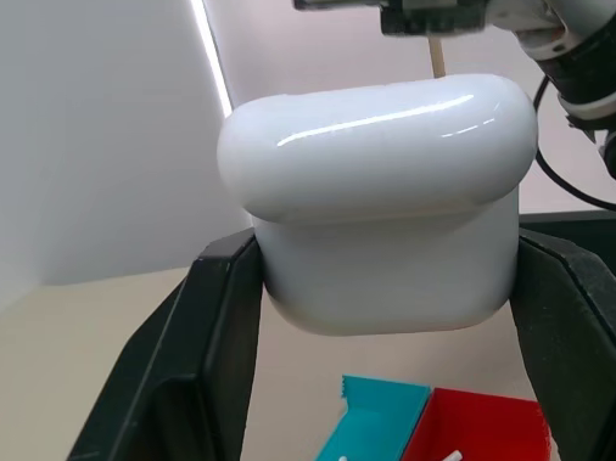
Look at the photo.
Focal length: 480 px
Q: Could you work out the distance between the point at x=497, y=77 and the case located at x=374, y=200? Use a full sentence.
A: The direct distance between the point at x=497, y=77 and the case located at x=374, y=200 works out to 2.8 centimeters.
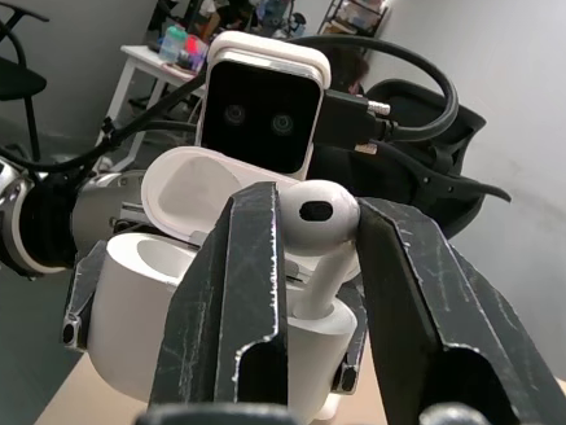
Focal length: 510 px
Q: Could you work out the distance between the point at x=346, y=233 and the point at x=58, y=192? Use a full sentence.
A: The direct distance between the point at x=346, y=233 and the point at x=58, y=192 works out to 25.9 centimeters.
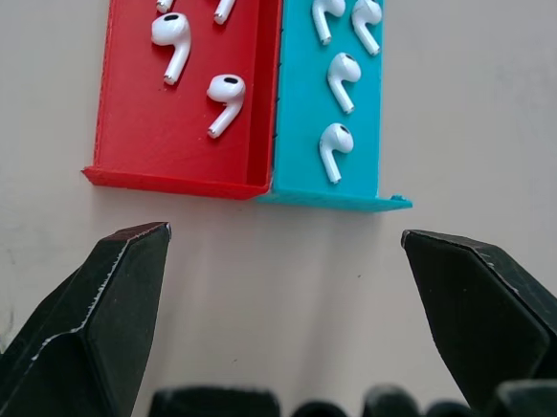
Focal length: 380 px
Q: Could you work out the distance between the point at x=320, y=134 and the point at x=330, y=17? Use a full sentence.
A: The direct distance between the point at x=320, y=134 and the point at x=330, y=17 works out to 6.5 centimeters.
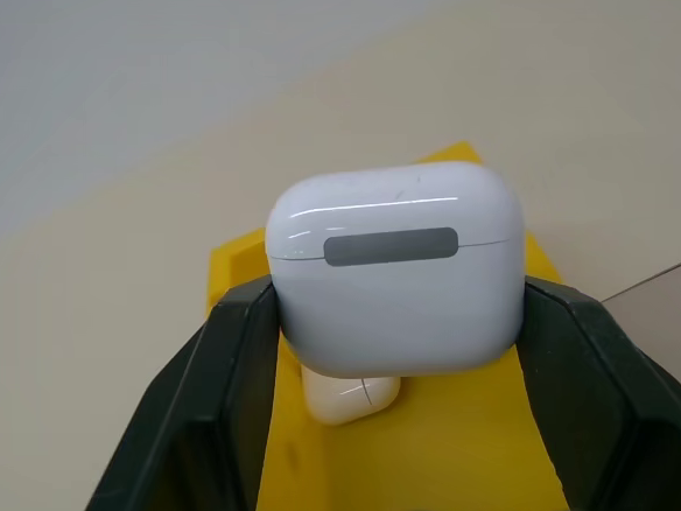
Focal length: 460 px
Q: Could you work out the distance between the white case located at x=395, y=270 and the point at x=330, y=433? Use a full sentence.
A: The direct distance between the white case located at x=395, y=270 and the point at x=330, y=433 works out to 11.9 centimeters.
